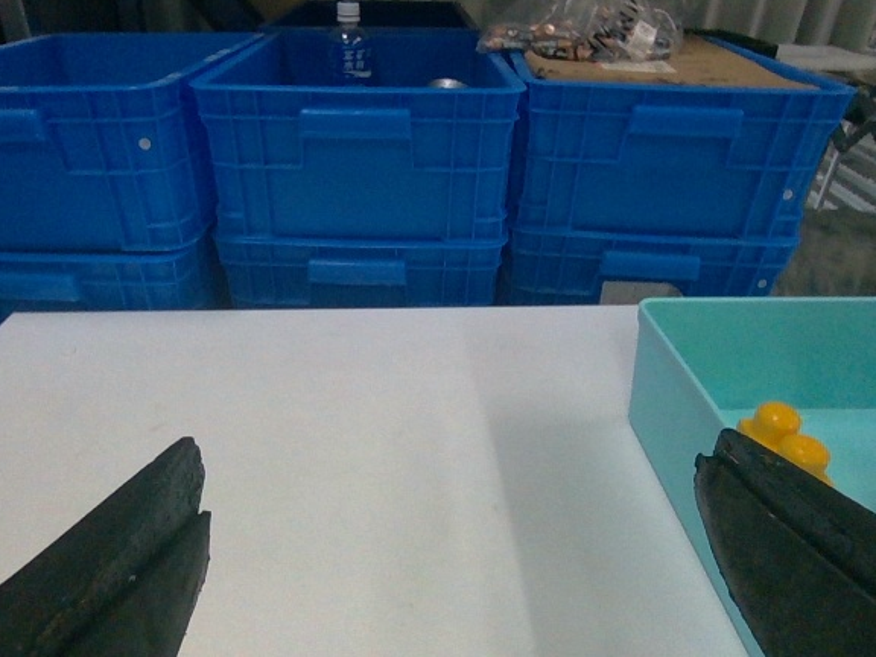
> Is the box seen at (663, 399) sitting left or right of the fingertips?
Right, I think.
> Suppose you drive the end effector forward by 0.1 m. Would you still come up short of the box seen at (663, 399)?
Yep.
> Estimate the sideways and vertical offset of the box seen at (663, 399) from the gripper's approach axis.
It's 0.166 m right and 0.191 m down in the gripper's frame.
